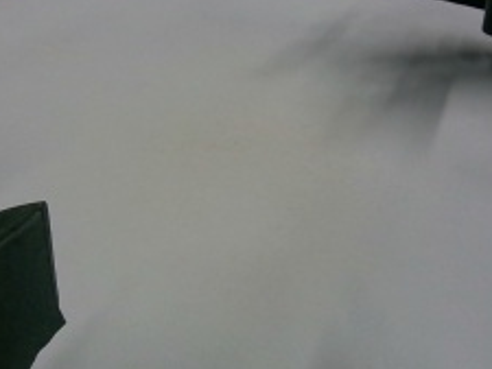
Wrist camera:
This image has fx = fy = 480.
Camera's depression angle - 40 deg
